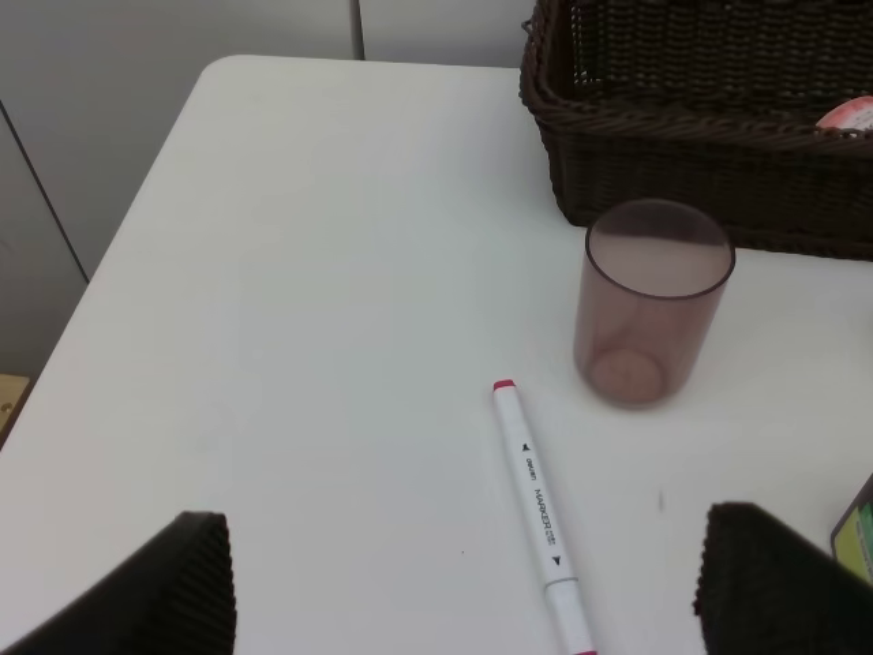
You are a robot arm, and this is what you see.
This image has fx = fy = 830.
**narrower than 0.085 m, the cup at pixel (654, 304)?**
Yes.

**Along its longest axis, how long is the cup at pixel (654, 304)? A rough figure will do. Tell me briefly.**
around 0.10 m

**How far off is the cup at pixel (654, 304) from whoever took this picture? A rough figure will do. Tell me briefly.**
It's about 0.34 m away.

**camera to the marker at pixel (542, 512) distance pls
A rough figure will do. Tell me briefly.**
I'd estimate 0.36 m.

